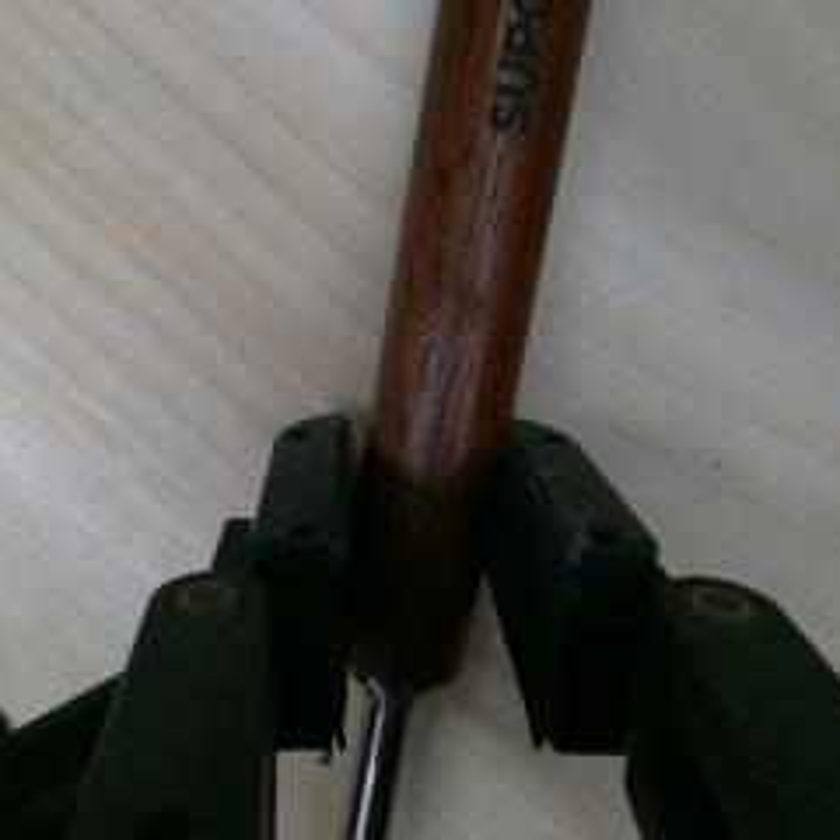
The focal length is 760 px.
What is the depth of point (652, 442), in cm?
11.1
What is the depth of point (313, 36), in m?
0.103
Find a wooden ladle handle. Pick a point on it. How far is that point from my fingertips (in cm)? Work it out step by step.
Where the fingertips would meet: pixel (402, 464), depth ≈ 11.2 cm
Wooden ladle handle: pixel (467, 334), depth ≈ 7.8 cm
Forward = object depth − fingertip depth = 7.8 − 11.2 = -3.4 cm
Right of the fingertips ≈ 0.4 cm
Down from the fingertips ≈ -1.5 cm
Distance = √(forward² + right² + down²) = √((-3.4)² + 0.4² + (-1.5)²) = 3.7 cm
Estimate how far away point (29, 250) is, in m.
0.108
